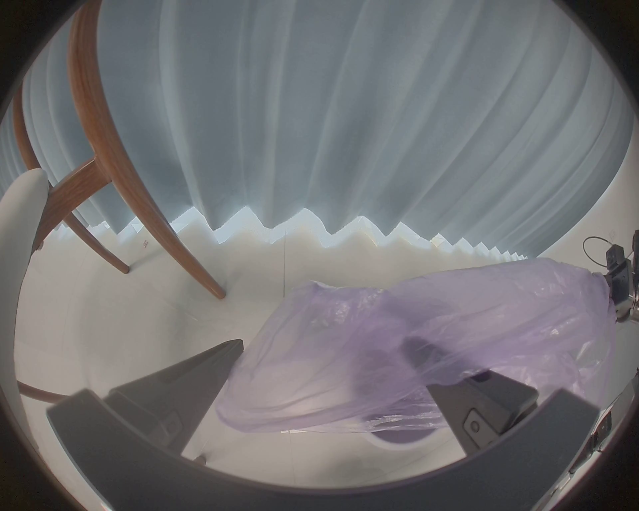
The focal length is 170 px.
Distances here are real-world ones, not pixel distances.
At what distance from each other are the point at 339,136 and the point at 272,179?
0.616 ft

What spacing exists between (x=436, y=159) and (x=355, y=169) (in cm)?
22.9

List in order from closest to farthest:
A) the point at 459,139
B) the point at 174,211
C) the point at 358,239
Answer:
the point at 459,139 < the point at 174,211 < the point at 358,239

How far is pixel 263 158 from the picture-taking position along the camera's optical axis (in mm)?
320

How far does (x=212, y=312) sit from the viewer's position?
0.384 m

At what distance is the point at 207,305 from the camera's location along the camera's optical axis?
1.276 ft

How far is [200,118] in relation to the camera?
0.233 metres

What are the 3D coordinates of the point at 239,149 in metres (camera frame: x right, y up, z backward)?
(-0.196, 0.264, -0.362)

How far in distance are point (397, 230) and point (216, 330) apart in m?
0.738

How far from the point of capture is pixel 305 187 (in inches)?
19.37

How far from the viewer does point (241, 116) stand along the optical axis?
11.69 inches

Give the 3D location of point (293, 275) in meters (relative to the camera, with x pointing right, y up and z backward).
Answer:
(-0.074, -0.054, -0.492)

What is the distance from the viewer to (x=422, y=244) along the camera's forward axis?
696mm

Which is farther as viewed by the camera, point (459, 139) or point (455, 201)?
point (455, 201)

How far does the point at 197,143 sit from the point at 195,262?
24.2cm

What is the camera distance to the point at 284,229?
1.863 feet

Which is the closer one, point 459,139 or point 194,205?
point 459,139

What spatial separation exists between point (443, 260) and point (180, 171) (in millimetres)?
1022

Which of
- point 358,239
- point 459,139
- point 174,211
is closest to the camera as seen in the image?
point 459,139

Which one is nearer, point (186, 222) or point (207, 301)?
point (207, 301)

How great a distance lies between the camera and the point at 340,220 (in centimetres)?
50.9

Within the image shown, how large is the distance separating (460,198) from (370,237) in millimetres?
357

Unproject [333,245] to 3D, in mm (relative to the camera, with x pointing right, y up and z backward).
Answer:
(49, 39, -581)
